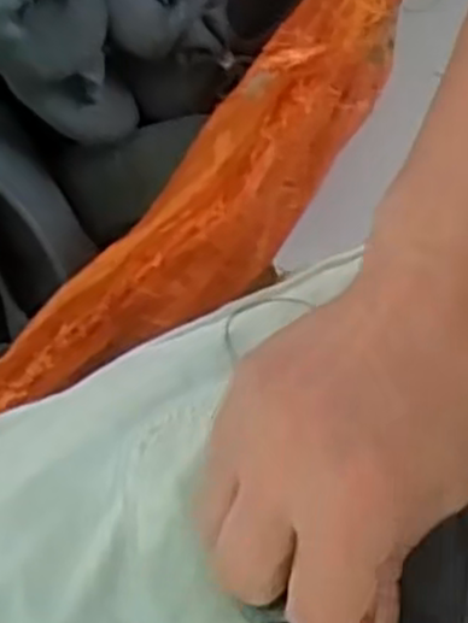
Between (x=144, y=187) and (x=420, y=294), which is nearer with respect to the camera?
(x=420, y=294)

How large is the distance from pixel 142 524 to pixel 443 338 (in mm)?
151

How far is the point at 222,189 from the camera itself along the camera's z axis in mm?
567

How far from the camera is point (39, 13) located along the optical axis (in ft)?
1.914

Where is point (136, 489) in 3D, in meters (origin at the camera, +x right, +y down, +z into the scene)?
(-0.036, 0.068, 0.370)

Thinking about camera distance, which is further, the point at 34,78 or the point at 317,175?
the point at 317,175

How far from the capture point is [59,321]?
568 millimetres

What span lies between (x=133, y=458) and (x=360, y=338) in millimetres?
130

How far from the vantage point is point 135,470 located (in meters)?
0.373

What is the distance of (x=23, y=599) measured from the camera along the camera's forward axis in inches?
14.05

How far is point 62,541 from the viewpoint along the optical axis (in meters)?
0.365

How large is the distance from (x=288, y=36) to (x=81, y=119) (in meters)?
0.157

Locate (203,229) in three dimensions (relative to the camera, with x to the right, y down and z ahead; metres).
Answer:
(-0.018, -0.050, 0.564)

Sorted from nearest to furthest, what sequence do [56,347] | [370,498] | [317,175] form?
[370,498] < [56,347] < [317,175]

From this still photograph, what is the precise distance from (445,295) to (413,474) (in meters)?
0.054

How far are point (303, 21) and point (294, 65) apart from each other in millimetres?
70

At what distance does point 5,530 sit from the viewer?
36.9 cm

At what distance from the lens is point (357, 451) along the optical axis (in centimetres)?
26.8

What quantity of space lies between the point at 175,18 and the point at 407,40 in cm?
40.8

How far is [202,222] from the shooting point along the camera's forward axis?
22.16 inches

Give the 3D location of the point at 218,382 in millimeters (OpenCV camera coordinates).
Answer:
(-6, 29, 391)

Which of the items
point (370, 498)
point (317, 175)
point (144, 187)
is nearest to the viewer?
point (370, 498)

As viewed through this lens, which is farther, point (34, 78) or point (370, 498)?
point (34, 78)
